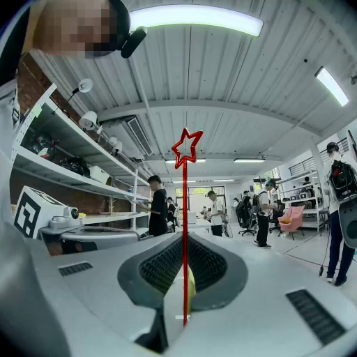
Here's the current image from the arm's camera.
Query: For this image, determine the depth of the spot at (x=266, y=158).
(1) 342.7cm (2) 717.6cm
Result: 1
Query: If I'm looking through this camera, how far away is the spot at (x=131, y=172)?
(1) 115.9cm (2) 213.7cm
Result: 2
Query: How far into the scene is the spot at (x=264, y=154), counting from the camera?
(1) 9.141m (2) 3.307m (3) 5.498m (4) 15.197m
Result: 2
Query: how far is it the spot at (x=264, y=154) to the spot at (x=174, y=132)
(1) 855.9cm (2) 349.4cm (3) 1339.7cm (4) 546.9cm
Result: 2
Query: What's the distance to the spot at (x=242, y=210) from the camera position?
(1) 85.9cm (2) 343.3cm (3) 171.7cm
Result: 2
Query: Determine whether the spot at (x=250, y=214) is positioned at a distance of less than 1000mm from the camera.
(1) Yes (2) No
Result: 2
